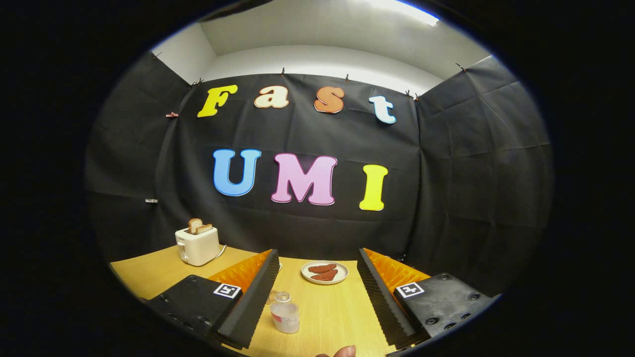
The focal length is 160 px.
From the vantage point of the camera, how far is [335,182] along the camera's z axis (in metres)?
0.900

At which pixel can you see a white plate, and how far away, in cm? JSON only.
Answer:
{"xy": [325, 272], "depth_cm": 59.5}

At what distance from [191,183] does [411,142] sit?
5.031ft

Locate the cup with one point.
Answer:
(286, 319)

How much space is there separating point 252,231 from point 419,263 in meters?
1.049

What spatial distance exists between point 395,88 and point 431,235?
135.8cm

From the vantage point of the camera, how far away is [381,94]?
1.004 metres

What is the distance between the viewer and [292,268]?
2.053 feet

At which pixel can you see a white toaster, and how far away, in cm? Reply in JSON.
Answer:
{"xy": [197, 245], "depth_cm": 47.2}

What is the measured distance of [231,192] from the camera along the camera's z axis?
2.786 feet

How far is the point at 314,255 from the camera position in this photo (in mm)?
859

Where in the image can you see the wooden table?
(337,307)

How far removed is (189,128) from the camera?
84.7cm

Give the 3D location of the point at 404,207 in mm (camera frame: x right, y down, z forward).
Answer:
(521, 165, 923)

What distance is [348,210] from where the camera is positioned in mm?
893

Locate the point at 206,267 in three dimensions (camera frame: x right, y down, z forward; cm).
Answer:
(-49.8, 41.1, 47.9)

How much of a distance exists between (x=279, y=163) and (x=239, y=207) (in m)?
0.371

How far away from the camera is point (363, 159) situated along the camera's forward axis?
3.038ft

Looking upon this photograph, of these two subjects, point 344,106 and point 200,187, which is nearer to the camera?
point 200,187

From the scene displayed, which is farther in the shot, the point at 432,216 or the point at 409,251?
the point at 409,251
